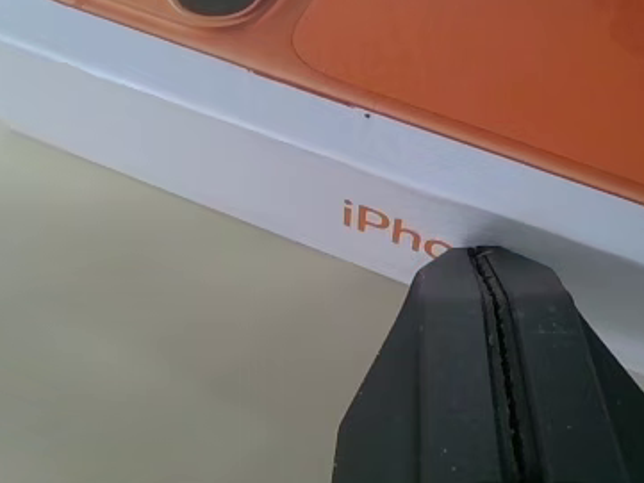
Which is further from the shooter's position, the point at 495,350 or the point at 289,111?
the point at 289,111

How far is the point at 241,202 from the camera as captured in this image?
0.391ft

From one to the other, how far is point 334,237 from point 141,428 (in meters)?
0.041

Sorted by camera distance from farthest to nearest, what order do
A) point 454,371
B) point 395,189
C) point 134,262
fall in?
point 134,262 → point 395,189 → point 454,371

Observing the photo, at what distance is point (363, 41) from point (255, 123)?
22mm

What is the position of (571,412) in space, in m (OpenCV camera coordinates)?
(0.022, 0.015, 0.060)

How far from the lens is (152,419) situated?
0.364ft

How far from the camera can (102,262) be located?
0.127m

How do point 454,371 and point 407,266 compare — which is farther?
point 407,266

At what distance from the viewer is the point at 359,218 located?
0.105 m

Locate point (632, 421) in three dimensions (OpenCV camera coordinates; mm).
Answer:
(28, 16, 61)

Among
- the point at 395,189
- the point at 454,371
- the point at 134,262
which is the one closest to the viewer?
the point at 454,371

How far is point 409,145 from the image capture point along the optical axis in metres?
0.095

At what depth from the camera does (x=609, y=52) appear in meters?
0.103

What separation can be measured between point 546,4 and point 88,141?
3.23 inches

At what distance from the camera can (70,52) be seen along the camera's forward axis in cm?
10.8

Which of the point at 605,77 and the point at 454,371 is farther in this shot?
the point at 605,77

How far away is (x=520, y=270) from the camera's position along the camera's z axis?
0.085 m

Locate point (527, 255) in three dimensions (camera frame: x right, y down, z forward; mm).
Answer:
(28, 2, 93)

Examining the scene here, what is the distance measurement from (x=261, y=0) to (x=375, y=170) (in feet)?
0.123

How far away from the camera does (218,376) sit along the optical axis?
0.115 metres

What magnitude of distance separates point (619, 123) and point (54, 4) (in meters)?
0.087

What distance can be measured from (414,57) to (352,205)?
0.024 meters
